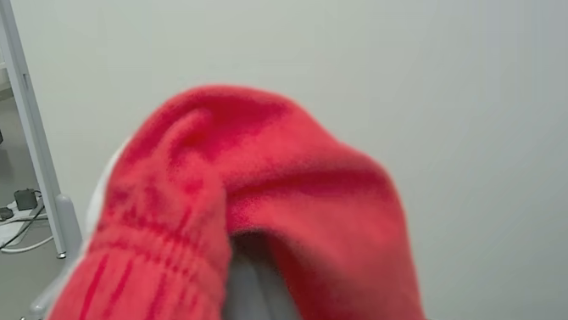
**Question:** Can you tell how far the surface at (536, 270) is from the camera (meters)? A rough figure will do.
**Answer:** ~0.65 meters.

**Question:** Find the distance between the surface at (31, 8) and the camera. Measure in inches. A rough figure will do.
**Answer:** ~26 inches.

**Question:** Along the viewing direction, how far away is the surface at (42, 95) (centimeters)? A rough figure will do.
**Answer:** ~73 centimeters.

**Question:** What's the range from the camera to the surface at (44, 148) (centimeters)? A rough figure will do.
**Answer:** ~79 centimeters.

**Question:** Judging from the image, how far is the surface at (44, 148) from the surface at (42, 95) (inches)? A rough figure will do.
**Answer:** ~5 inches.

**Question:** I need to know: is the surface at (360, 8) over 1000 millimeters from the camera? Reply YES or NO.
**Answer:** NO.

